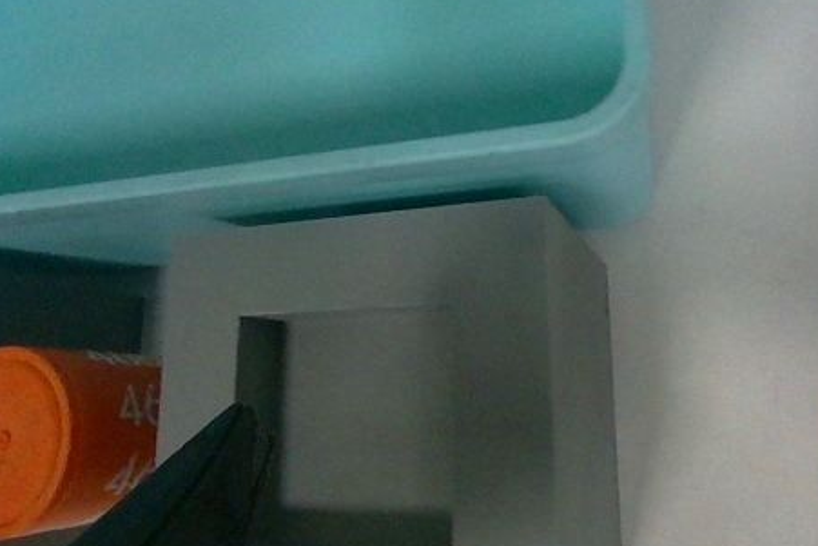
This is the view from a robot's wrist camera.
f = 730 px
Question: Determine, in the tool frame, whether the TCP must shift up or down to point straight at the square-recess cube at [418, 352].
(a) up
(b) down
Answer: b

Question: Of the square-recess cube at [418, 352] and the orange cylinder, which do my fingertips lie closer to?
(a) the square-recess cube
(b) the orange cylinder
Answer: a

